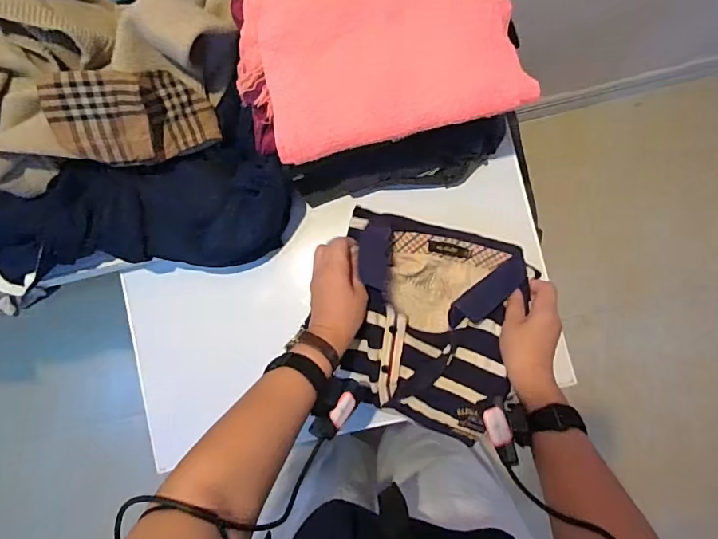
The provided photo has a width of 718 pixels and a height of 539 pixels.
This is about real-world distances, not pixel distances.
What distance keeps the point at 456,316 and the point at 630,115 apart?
1.189 m

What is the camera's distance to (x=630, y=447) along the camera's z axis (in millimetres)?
1335

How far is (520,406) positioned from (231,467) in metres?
0.299

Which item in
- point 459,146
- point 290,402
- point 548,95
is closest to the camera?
point 290,402

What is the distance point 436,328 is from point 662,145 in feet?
3.993

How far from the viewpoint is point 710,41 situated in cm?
130.2

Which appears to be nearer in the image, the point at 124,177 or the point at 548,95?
the point at 124,177

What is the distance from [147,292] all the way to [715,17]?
1.565 meters

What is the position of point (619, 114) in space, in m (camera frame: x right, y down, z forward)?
(0.765, -0.455, 1.396)

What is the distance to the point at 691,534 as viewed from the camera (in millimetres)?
1243

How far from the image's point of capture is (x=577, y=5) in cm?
128.8

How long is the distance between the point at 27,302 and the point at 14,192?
0.222m

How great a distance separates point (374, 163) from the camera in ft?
2.031

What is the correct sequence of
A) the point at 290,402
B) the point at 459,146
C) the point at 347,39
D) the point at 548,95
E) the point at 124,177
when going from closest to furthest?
the point at 290,402 → the point at 347,39 → the point at 124,177 → the point at 459,146 → the point at 548,95

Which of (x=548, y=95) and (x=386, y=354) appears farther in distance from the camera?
(x=548, y=95)

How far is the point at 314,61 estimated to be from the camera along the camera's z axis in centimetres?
50.2

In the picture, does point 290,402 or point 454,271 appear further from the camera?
point 454,271

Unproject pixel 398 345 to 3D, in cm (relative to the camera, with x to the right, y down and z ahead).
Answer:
(4.8, 9.4, 56.7)

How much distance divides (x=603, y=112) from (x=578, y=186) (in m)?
0.225

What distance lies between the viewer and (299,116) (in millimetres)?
514

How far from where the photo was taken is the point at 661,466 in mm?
1295

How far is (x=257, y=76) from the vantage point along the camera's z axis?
52.4 centimetres

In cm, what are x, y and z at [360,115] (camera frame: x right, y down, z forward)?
(0.1, -16.9, 51.1)
